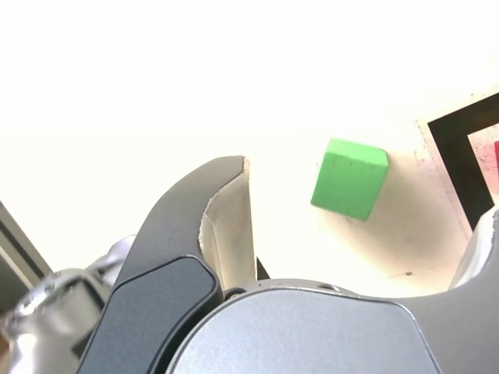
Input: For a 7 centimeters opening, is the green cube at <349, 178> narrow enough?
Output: Yes.
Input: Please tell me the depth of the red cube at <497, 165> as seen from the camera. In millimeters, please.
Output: Approximately 199 millimeters.
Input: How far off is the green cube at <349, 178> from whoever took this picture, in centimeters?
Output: Approximately 19.3 centimeters.
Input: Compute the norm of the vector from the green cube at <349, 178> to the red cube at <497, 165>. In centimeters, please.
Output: Approximately 10.1 centimeters.
